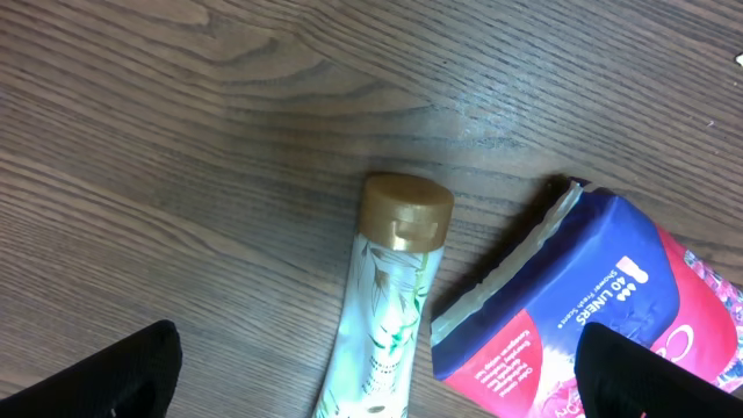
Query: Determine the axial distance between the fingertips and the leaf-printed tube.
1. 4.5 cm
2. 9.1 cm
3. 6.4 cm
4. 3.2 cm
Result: 2
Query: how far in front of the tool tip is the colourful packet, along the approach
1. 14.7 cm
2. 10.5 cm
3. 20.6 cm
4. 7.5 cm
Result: 4
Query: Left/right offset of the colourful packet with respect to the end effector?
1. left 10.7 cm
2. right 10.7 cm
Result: 2
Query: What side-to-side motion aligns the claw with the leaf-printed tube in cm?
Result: Right 1.7 cm
